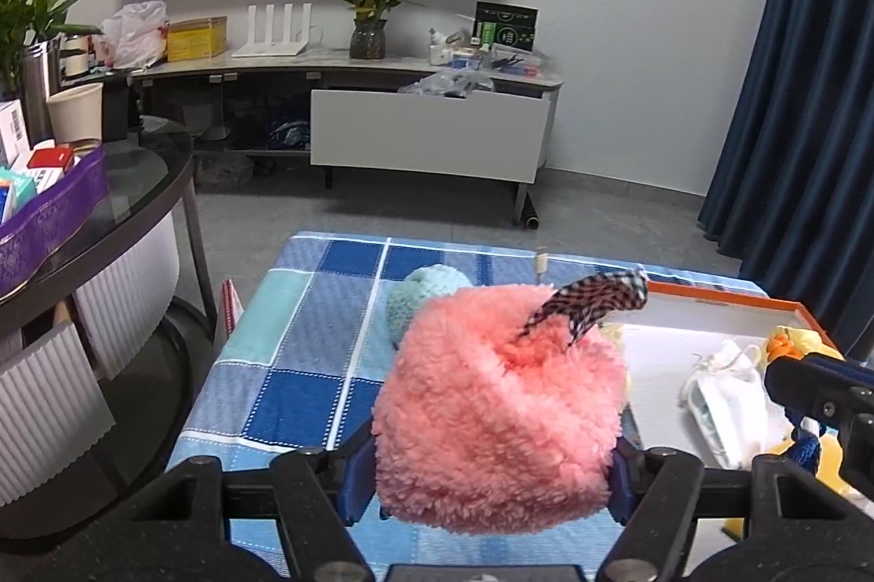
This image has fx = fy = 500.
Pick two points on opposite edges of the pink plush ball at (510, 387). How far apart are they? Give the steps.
Physical span ~ 6.7 cm
Edges: (510, 285), (510, 534)
Apparent span = 534 - 285 = 249 px
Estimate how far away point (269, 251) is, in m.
1.103
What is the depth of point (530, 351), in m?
0.126
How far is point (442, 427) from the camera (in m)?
0.118
